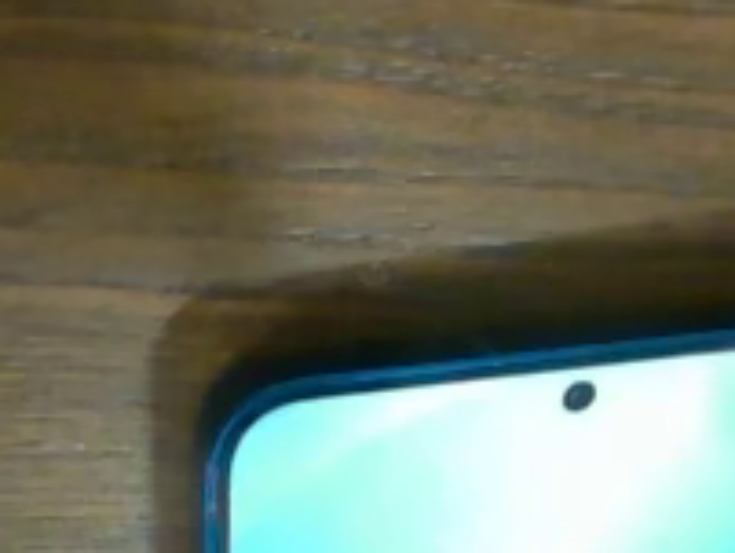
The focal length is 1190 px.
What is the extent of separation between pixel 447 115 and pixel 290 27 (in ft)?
0.060

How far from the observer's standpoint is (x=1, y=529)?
11.7cm

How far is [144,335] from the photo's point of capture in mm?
115

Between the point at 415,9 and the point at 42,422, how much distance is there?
0.053m

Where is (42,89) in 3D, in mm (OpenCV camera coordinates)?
(-29, -17, 103)

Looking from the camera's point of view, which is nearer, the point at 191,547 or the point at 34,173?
the point at 34,173

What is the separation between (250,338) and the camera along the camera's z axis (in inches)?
4.72

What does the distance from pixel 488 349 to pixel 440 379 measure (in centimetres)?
1.3

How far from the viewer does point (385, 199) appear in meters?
0.120

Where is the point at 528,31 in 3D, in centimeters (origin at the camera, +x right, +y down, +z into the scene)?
(1.4, -2.3, 11.9)

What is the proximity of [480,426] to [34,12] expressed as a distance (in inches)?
2.31

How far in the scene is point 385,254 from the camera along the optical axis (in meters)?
0.122

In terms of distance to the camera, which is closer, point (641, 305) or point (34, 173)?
point (34, 173)

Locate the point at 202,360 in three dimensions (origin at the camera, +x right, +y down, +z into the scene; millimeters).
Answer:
(-17, 8, 119)

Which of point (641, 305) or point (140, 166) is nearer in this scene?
point (140, 166)

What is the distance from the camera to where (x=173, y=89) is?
0.108 m

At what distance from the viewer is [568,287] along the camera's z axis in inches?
5.18

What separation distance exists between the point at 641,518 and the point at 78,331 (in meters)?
0.064

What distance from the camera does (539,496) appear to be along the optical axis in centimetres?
12.8

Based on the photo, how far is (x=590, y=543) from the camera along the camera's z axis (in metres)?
0.133

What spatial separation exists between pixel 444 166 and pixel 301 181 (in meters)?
0.014
